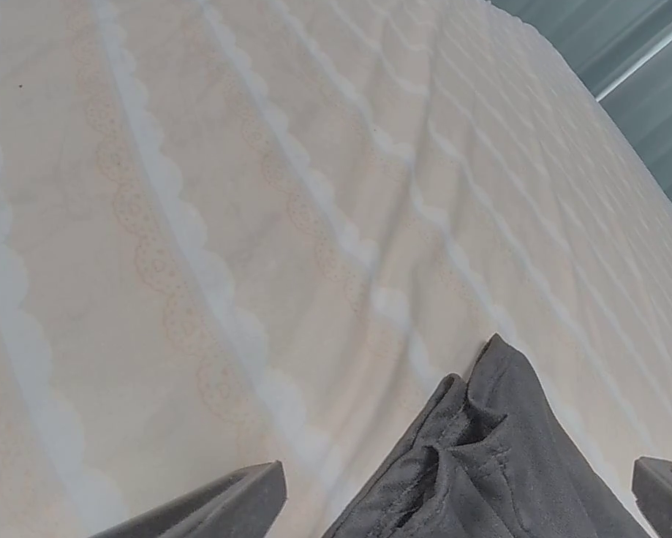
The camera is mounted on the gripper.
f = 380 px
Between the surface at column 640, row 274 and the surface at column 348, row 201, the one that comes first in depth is the surface at column 348, row 201.
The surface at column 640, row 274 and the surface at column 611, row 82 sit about 118.4 cm from each other.
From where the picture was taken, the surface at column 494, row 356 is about 19.8 cm away.
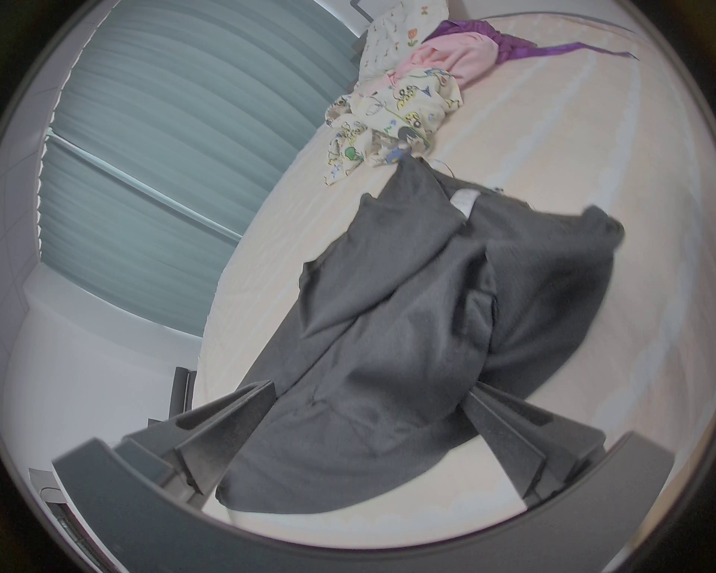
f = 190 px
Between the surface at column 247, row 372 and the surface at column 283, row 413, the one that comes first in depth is the surface at column 283, row 413.
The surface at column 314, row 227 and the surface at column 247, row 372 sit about 27.5 cm from each other.
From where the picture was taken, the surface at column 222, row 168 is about 108.4 cm away.
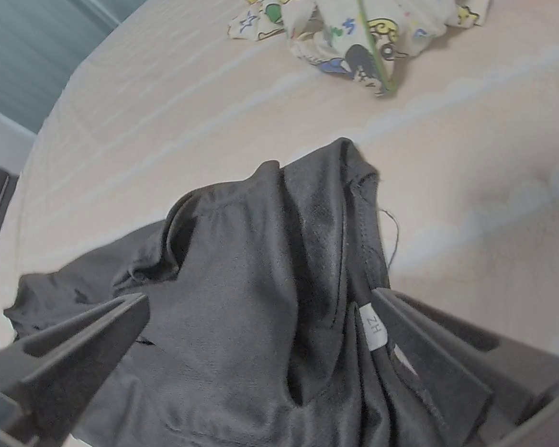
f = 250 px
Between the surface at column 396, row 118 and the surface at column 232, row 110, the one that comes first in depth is the surface at column 396, row 118.
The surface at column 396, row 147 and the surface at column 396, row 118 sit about 2.1 cm from each other.
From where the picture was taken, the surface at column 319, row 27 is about 16.0 cm away.
